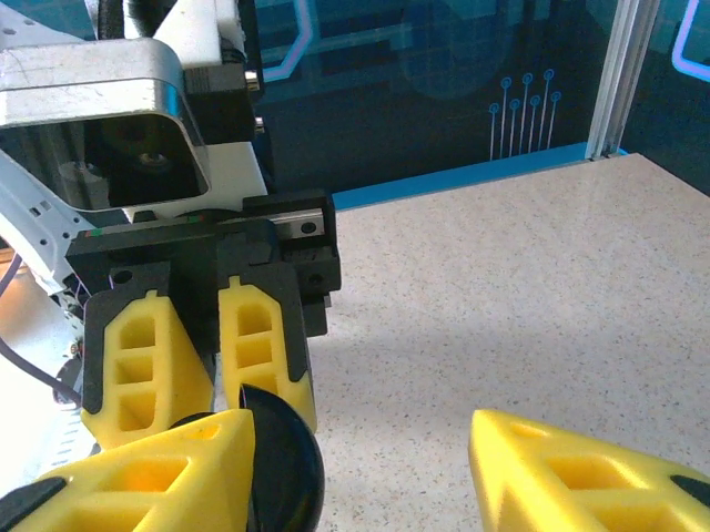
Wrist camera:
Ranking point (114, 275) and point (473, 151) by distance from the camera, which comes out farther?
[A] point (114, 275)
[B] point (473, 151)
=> B
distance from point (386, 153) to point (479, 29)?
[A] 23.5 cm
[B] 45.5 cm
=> A
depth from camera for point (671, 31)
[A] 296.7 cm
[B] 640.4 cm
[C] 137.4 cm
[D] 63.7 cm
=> D
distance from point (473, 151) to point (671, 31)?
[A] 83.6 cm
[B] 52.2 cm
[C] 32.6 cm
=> C
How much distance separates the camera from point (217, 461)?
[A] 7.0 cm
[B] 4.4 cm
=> A
